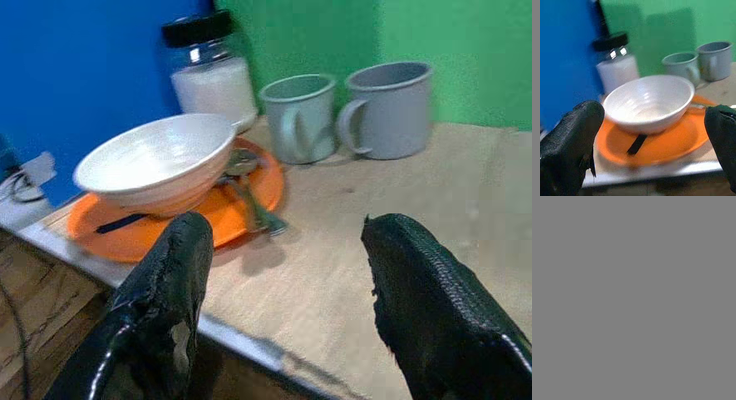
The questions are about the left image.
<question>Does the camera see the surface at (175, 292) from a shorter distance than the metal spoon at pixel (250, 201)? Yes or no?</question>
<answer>yes</answer>
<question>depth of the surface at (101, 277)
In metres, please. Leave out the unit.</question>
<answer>0.297</answer>
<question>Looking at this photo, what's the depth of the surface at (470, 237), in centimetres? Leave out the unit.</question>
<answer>25.2</answer>
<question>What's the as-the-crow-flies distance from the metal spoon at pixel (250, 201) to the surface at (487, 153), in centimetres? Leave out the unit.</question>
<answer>24.4</answer>
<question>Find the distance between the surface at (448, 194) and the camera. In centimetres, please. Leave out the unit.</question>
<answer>29.8</answer>
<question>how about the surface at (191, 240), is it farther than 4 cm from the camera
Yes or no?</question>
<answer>yes</answer>
